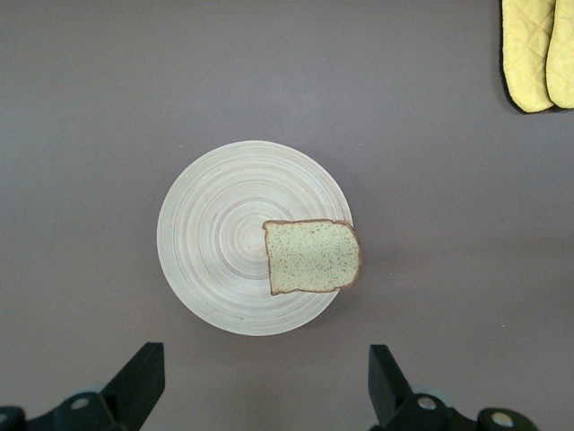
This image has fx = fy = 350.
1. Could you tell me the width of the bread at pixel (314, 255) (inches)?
Somewhere near 5.5 inches.
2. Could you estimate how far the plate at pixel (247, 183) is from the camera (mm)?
About 537 millimeters.
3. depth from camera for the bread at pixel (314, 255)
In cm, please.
It's 52.1 centimeters away.
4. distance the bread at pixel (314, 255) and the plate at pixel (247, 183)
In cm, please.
Estimated: 15.0 centimeters.
